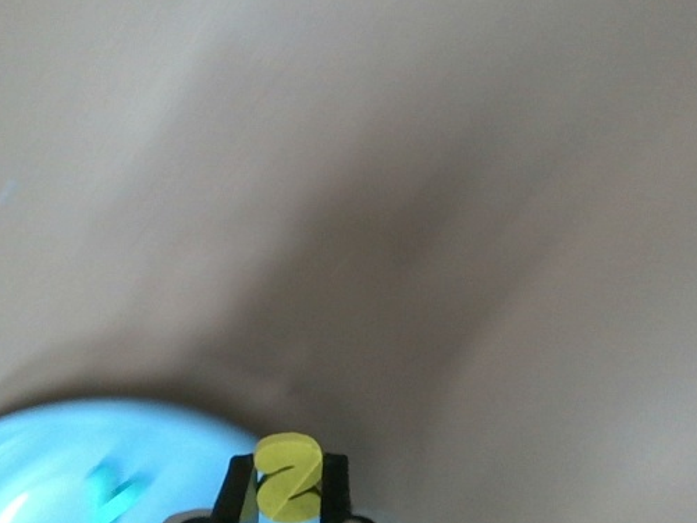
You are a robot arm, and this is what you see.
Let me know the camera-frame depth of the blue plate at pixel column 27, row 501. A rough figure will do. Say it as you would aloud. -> twenty-two centimetres
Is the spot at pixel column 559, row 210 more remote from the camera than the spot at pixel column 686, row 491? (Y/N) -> N
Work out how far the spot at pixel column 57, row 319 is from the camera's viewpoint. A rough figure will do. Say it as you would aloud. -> twenty-one centimetres
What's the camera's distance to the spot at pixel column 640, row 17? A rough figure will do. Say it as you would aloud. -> twenty-one centimetres
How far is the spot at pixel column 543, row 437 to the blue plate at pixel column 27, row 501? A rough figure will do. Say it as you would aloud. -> twenty-three centimetres
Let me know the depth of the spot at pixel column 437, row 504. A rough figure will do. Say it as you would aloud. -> twenty-six centimetres
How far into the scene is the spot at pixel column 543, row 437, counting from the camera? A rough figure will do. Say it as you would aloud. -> twenty-five centimetres
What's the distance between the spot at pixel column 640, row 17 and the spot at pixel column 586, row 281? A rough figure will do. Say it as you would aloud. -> ten centimetres
